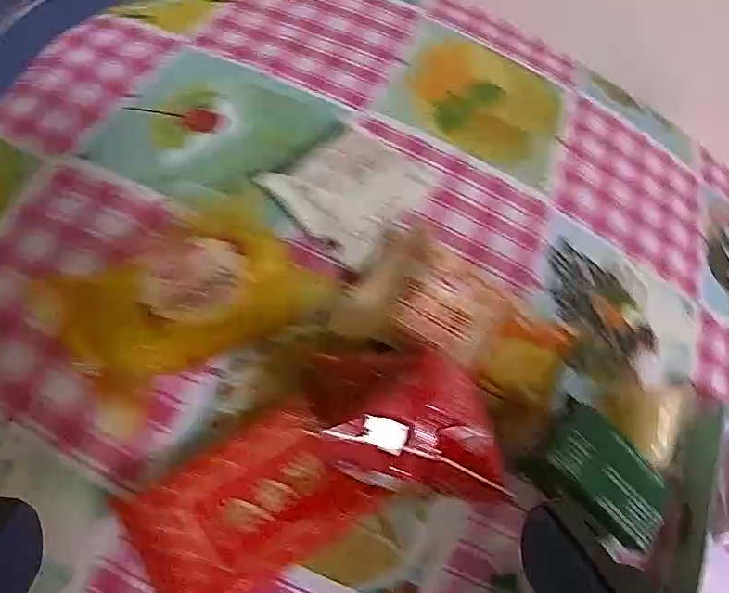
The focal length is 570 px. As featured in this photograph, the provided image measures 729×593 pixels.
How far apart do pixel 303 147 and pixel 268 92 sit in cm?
4.7

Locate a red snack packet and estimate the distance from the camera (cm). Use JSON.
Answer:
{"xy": [282, 502], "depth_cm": 19.6}

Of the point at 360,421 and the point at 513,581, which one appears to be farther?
the point at 513,581

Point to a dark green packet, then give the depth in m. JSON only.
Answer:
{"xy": [607, 474], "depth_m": 0.224}

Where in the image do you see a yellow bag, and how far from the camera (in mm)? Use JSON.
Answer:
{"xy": [149, 290], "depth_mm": 188}

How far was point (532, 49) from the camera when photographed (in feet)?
1.307

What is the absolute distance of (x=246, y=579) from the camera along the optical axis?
0.178 m

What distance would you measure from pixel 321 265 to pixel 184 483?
11.9cm

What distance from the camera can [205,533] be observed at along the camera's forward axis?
18.1 cm

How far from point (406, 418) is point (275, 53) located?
0.256 m

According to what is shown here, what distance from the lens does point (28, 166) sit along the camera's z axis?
0.811 ft

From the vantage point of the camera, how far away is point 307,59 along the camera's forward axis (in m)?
0.337

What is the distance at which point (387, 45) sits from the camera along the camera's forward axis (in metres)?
0.359

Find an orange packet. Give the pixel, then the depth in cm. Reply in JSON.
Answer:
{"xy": [466, 305], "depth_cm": 23.1}

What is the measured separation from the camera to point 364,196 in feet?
0.876

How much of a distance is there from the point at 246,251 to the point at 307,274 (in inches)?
2.04

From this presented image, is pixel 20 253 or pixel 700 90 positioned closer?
pixel 20 253

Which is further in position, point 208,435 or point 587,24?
point 587,24

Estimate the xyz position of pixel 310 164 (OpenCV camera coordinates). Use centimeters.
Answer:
(-2.5, -6.4, 27.0)

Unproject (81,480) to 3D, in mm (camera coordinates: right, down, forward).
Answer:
(-105, 69, 187)

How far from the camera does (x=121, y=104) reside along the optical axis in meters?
0.282
